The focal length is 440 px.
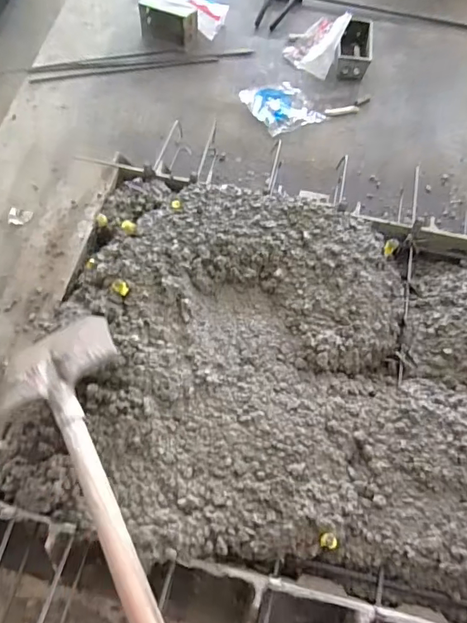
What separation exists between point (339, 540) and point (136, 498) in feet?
1.317

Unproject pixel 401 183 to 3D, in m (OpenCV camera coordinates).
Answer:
(0.554, -0.421, 1.460)

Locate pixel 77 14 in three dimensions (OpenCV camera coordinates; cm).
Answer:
(-59.0, -112.3, 166.6)

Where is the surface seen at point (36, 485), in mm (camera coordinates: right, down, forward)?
(-380, 336, 855)

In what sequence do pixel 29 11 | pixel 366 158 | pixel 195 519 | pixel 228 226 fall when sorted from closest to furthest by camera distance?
pixel 195 519 < pixel 228 226 < pixel 366 158 < pixel 29 11

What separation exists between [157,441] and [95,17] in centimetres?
163.1

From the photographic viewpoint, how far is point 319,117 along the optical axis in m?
1.533

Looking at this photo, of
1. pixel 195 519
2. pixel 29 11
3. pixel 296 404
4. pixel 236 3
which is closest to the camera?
pixel 195 519

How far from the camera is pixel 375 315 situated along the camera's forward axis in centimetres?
103.1

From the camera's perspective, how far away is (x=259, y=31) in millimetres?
1716

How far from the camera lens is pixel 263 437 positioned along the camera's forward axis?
3.028ft

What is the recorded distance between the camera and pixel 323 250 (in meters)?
1.077

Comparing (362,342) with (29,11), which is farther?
(29,11)

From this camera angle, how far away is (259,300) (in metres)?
1.059

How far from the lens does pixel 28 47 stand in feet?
6.764

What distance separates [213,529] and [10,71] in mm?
2139

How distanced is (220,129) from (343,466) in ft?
3.574

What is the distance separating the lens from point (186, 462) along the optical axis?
90.1 centimetres

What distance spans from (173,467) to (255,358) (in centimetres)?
28.8

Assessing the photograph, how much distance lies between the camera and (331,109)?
1567 millimetres

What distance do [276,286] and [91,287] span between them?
17.02 inches

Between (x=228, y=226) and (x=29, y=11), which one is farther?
(x=29, y=11)

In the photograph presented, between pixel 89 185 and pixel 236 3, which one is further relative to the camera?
pixel 236 3
